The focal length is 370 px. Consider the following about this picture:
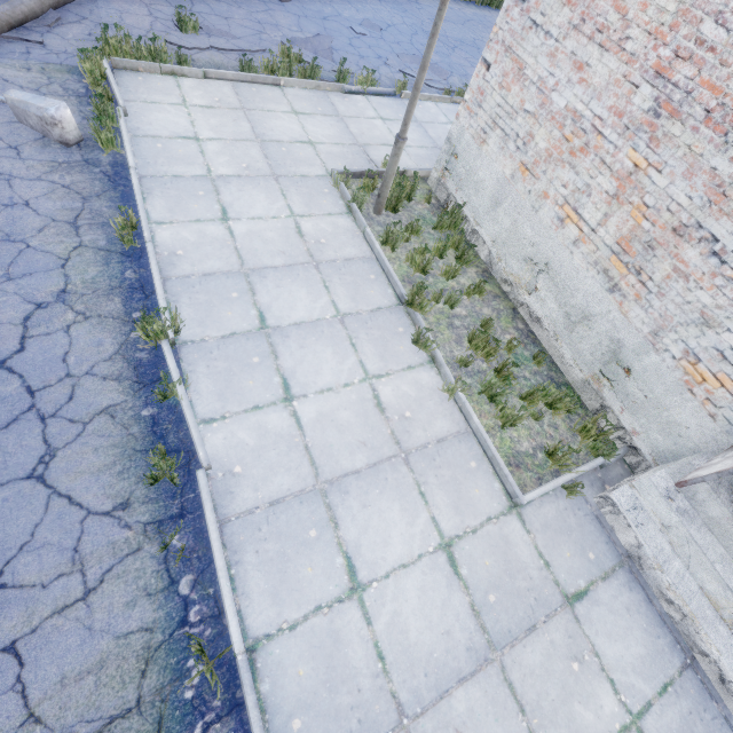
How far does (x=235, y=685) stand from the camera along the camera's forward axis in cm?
281

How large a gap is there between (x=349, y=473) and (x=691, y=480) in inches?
124

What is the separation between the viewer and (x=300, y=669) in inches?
116

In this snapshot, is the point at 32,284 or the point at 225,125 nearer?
the point at 32,284

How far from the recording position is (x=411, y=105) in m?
4.77

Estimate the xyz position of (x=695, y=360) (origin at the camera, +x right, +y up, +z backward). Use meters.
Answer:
(3.61, 0.07, -4.02)

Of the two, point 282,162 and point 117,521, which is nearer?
point 117,521

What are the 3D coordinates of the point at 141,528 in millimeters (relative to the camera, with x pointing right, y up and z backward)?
(-1941, -1397, -3160)

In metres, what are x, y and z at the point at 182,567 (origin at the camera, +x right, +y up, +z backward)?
(-1.55, -1.70, -3.10)

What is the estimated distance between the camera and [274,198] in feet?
19.1

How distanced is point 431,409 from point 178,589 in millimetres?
3103

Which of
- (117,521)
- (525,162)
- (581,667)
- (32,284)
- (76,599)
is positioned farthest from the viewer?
(525,162)

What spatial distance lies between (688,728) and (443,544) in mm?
2797

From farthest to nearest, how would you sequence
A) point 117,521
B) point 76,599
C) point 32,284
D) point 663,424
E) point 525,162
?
point 525,162 > point 663,424 > point 32,284 > point 117,521 > point 76,599

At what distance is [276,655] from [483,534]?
2270 millimetres

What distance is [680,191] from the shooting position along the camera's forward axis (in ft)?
12.5

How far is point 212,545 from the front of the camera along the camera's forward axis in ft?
10.2

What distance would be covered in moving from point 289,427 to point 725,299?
4660 millimetres

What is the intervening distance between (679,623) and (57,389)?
6823mm

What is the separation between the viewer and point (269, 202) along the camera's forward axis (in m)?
5.75

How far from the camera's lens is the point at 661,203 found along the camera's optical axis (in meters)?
3.99

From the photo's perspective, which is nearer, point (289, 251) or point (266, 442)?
point (266, 442)

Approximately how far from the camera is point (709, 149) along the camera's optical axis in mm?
3561
